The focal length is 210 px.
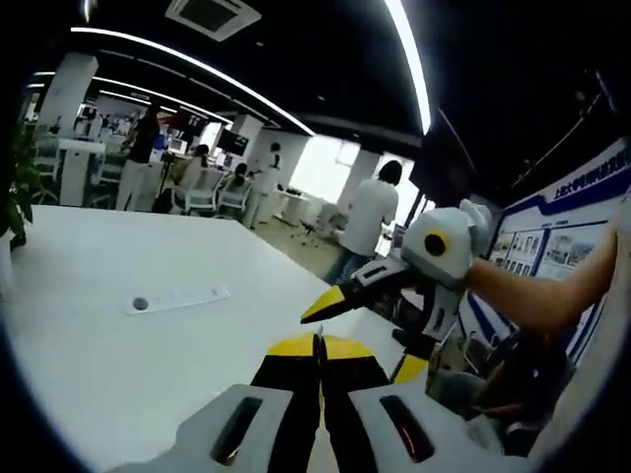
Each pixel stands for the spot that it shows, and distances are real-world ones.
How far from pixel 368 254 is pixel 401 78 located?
2.467 meters

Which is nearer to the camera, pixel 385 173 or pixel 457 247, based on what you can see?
pixel 457 247

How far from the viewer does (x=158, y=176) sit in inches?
87.31

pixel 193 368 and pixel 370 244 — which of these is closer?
pixel 193 368

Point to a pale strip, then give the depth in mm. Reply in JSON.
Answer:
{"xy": [177, 299], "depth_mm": 401}

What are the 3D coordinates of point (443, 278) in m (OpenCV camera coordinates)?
(0.118, 0.040, 0.172)

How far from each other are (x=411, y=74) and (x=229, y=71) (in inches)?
129.27

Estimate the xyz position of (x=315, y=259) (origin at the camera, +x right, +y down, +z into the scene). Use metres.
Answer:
(-0.065, 0.387, 3.550)

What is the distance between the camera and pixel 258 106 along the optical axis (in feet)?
15.750

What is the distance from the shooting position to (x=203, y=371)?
270mm

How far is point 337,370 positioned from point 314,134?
613.9cm

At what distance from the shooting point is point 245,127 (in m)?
5.468

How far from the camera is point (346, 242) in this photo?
2.052 m

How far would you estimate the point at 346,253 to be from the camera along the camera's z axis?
2.080 meters

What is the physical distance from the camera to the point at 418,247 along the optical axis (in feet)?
0.593

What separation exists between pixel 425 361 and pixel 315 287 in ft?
2.232

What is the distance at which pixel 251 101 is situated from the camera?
4535 mm

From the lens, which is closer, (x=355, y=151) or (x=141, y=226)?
(x=141, y=226)
